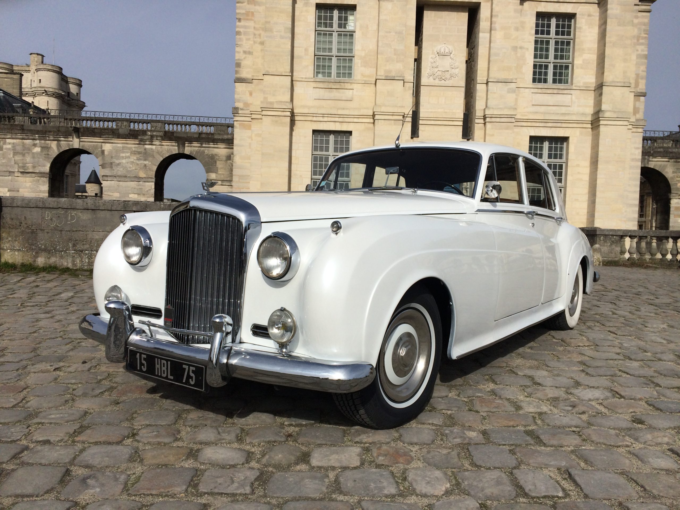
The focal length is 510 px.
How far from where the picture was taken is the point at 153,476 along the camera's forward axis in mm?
2215

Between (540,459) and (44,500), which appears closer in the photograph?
(44,500)

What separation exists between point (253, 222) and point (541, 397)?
7.15 ft

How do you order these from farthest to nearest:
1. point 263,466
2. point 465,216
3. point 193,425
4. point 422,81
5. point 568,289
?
point 422,81 → point 568,289 → point 465,216 → point 193,425 → point 263,466

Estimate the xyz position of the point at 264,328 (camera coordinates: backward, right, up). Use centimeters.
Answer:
(-255, -37, -37)

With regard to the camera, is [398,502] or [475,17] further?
[475,17]

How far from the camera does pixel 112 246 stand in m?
3.29

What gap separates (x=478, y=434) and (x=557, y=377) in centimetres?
134

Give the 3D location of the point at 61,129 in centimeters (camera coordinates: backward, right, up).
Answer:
(-2697, -1465, 660)

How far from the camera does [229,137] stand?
2625 cm

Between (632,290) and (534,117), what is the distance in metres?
11.9

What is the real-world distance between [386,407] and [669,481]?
1290 millimetres

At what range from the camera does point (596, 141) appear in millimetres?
18609

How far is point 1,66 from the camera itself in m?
55.2

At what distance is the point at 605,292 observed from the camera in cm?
848

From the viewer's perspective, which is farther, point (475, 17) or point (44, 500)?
point (475, 17)

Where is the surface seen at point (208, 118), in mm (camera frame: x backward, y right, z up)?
(-27344, -7028, 7283)

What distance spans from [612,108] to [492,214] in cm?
1773

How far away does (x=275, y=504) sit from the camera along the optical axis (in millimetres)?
2020

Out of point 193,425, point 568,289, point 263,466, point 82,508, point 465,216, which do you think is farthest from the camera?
point 568,289

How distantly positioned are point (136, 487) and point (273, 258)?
114cm

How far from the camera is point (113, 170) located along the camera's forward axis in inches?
1041

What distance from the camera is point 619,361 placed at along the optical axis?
4.24 metres
